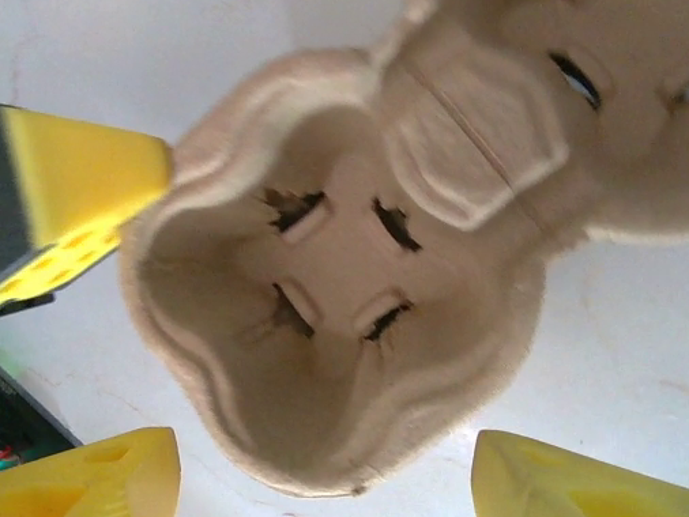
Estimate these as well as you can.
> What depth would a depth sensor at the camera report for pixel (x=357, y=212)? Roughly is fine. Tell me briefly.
Pixel (x=357, y=212) lies at roughly 0.17 m from the camera.
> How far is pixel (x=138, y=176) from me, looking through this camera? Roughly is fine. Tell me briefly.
The range from the camera to pixel (x=138, y=176) is 0.14 m.
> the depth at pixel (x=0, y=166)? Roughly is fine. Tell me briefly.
From the viewpoint of this photo, pixel (x=0, y=166) is 0.12 m away.
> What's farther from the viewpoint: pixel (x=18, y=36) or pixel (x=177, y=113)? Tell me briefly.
Of pixel (x=18, y=36) and pixel (x=177, y=113), the one with the larger depth is pixel (x=18, y=36).
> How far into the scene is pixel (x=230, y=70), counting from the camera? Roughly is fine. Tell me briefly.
From the viewpoint of this photo, pixel (x=230, y=70) is 0.28 m away.
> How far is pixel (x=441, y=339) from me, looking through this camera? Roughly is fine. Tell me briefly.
The depth of pixel (x=441, y=339) is 0.14 m.
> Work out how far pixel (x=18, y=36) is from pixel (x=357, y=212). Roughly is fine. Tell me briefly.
Taking depth into account, pixel (x=18, y=36) and pixel (x=357, y=212) are 0.33 m apart.
